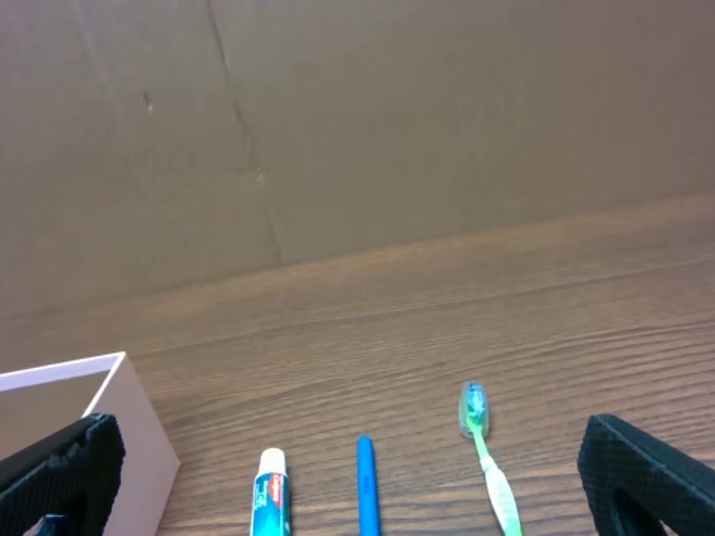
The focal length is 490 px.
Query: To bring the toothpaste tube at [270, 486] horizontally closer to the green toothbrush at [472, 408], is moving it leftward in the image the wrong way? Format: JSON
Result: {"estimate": "yes"}
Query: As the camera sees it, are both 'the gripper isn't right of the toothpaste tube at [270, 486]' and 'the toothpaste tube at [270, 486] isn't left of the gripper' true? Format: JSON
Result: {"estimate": "no"}
